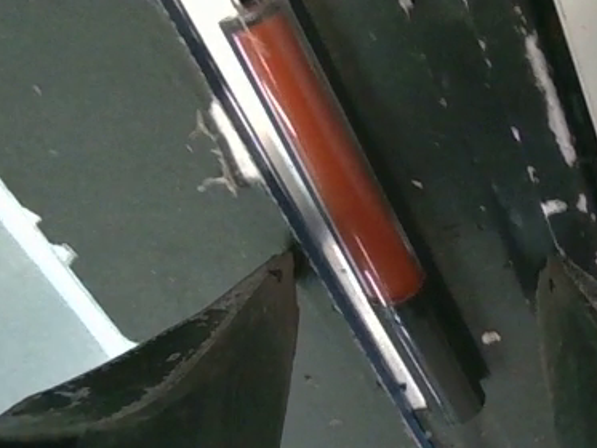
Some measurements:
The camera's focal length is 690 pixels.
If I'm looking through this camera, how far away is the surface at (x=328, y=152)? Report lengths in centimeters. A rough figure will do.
13 cm
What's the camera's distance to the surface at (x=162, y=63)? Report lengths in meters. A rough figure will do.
0.14 m
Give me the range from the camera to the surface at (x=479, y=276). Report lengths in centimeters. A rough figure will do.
15 cm
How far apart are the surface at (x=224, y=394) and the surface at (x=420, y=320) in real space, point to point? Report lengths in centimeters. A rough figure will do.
7 cm
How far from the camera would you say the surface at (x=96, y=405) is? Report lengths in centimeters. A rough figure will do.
8 cm
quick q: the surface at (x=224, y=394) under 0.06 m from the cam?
no
